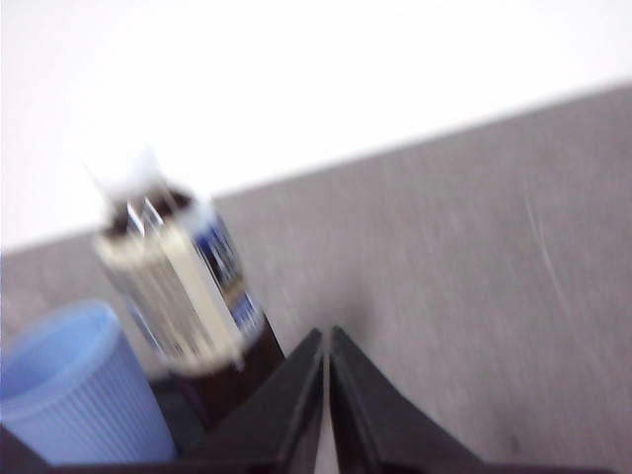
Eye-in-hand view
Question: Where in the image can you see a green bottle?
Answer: Not in the image

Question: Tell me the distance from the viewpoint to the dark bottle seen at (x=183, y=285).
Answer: About 0.214 m

